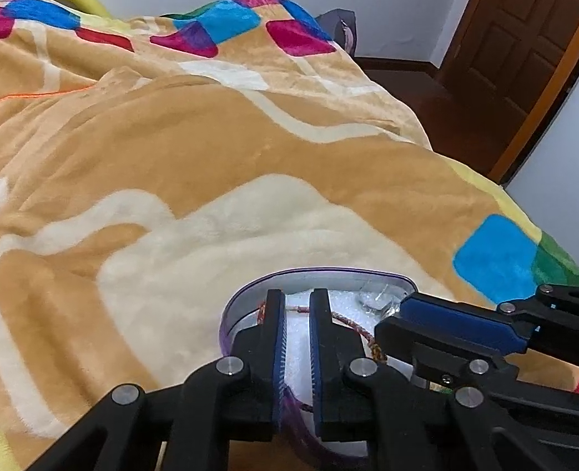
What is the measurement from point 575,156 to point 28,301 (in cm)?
127.7

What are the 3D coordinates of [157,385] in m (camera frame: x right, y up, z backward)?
(-0.064, -0.073, -0.145)

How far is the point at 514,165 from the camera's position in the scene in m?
1.019

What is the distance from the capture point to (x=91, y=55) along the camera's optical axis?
342mm

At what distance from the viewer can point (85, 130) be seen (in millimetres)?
207

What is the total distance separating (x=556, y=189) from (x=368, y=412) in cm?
122.8

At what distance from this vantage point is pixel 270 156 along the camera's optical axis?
239 millimetres

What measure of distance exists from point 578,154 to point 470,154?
0.677 metres

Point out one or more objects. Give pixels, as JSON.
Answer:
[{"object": "ring", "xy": [376, 298]}]

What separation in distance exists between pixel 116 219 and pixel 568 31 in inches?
74.03

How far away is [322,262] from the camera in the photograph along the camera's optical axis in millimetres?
205

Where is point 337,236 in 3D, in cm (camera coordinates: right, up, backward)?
(3.1, -0.1, -21.9)

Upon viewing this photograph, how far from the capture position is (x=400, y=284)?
173 mm

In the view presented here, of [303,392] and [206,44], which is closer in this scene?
[303,392]

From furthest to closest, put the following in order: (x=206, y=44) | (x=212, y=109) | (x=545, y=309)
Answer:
(x=206, y=44)
(x=212, y=109)
(x=545, y=309)

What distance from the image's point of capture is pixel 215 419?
0.064m

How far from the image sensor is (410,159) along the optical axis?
0.285m

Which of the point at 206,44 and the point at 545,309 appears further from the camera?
the point at 206,44
